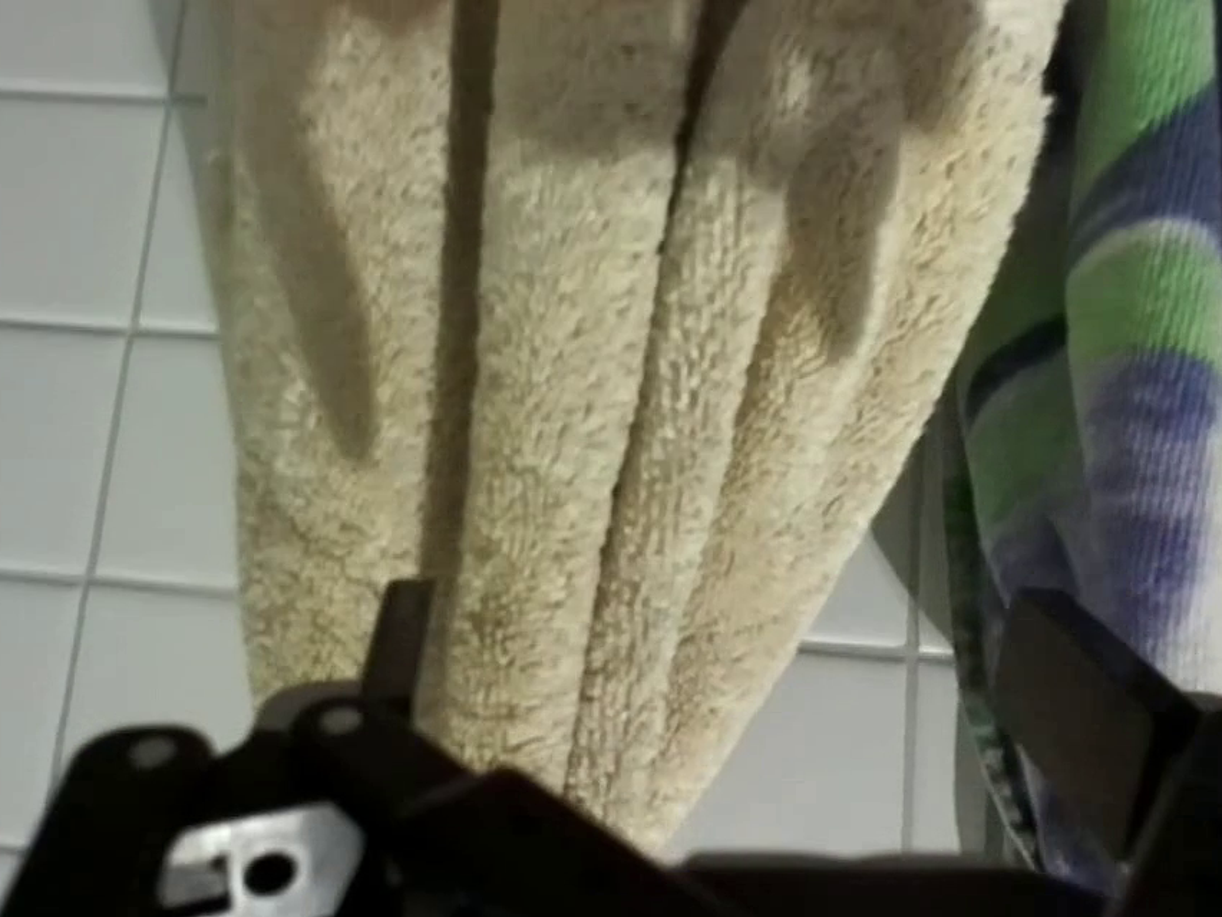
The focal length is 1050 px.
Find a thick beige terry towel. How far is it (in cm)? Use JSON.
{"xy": [684, 370], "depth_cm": 18.6}
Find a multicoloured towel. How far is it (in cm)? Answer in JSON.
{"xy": [1182, 482], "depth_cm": 18.1}
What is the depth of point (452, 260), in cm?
18.5
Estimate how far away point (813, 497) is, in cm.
20.7
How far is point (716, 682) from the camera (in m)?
0.21
